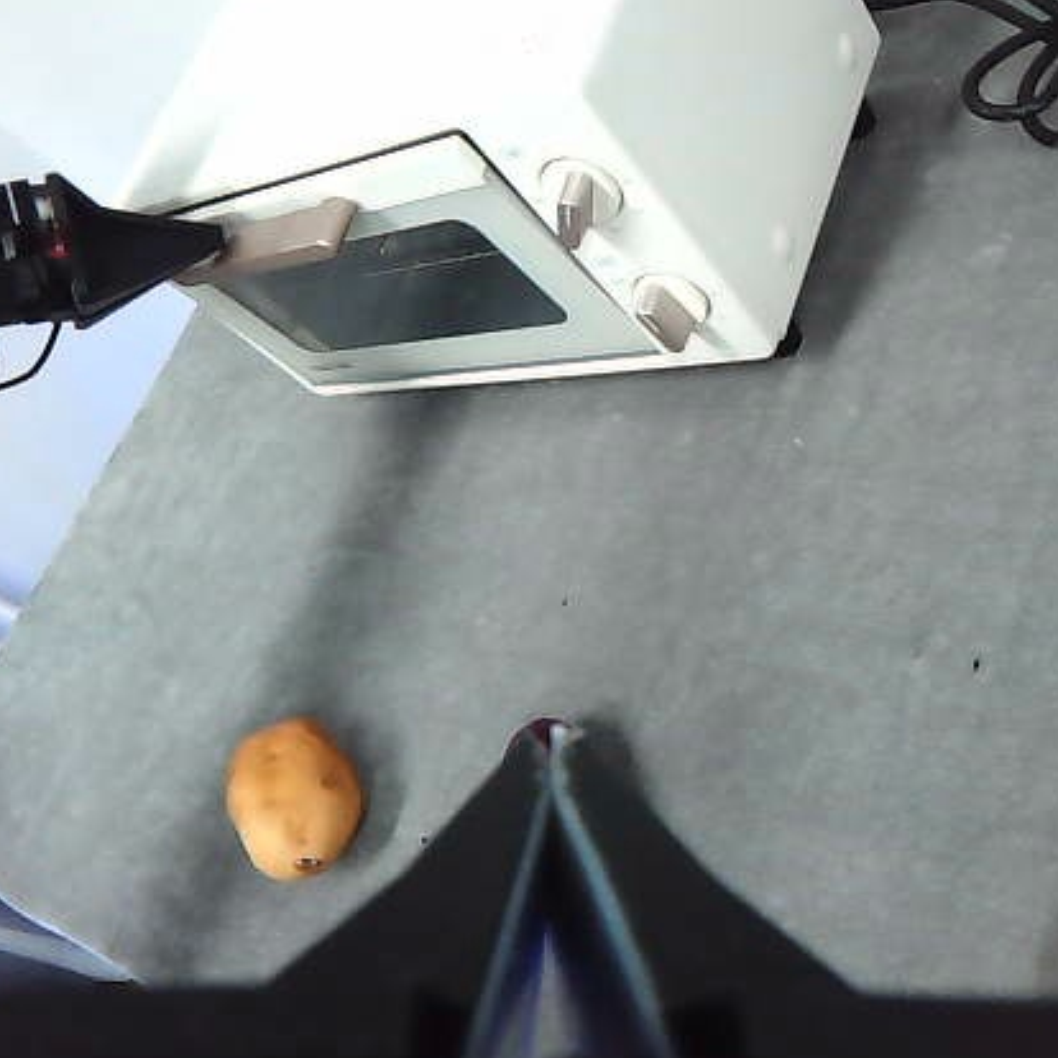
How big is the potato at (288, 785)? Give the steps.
Real size ≈ 8.2 cm
Edge pixels: (262, 729), (327, 868)
Apparent size = sqrt((327 - 262)^2 + (868 - 729)^2) = 153 px
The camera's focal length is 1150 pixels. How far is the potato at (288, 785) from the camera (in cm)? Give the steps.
Depth = focal length * real size / apparent size = 1150 * 8.2 / 153 = 61.6 cm
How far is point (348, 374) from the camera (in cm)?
73.5
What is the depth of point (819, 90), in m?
0.55
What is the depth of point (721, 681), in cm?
51.1
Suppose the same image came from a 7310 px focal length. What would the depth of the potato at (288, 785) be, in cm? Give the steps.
Depth = focal length * real size / apparent size = 7310 * 8.2 / 153 = 391.8 cm
